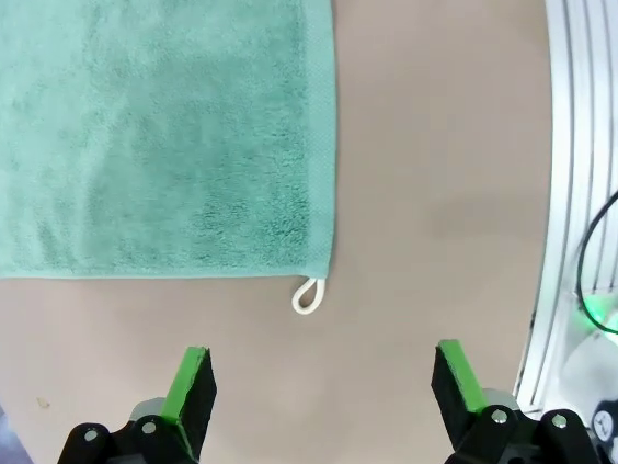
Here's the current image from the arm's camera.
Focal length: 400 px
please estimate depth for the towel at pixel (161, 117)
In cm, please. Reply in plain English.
From the lens, the towel at pixel (161, 117) is about 25.6 cm away.
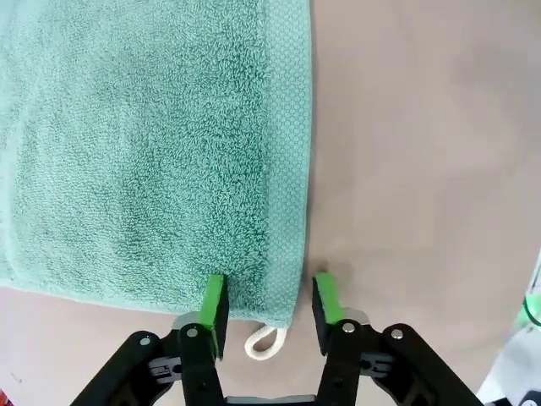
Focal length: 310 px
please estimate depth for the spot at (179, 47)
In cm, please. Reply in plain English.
From the lens, the spot at (179, 47) is about 12.0 cm away.
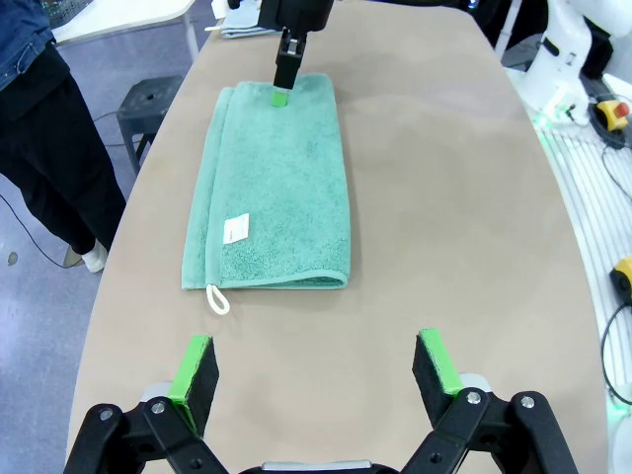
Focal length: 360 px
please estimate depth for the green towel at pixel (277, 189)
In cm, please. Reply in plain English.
From the lens, the green towel at pixel (277, 189) is about 42.3 cm away.
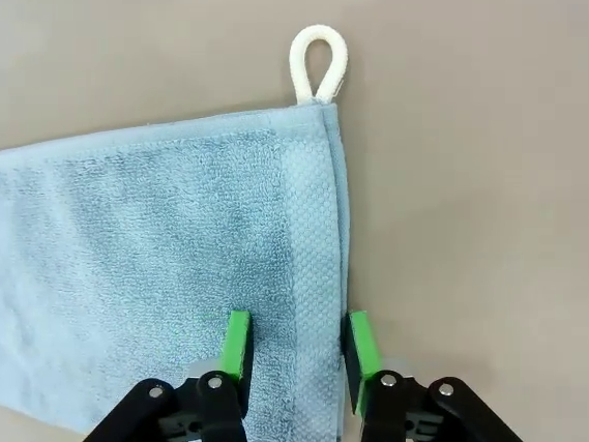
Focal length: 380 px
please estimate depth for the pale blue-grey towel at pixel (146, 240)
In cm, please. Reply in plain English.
From the lens, the pale blue-grey towel at pixel (146, 240) is about 15.1 cm away.
